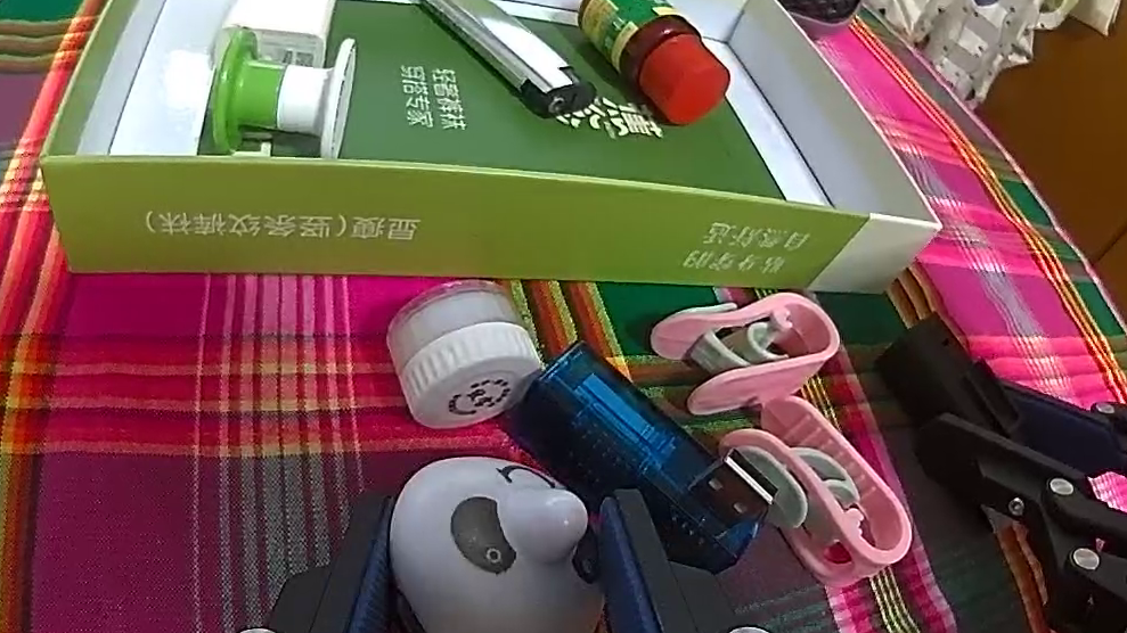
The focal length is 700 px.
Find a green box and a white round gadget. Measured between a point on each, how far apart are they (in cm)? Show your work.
Green box: at (695, 191), depth ~ 15.4 cm
White round gadget: at (460, 345), depth ~ 12.7 cm
Gap in the image plane ~ 6.3 cm
Depth gap = 15.4 - 12.7 = 2.7 cm
Straight-line distance = sqrt(gap in the image plane**2 + depth gap**2) = sqrt(6.3**2 + 2.7**2) = 6.9 cm
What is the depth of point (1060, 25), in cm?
71.0
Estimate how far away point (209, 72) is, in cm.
19.1
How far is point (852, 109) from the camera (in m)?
0.218
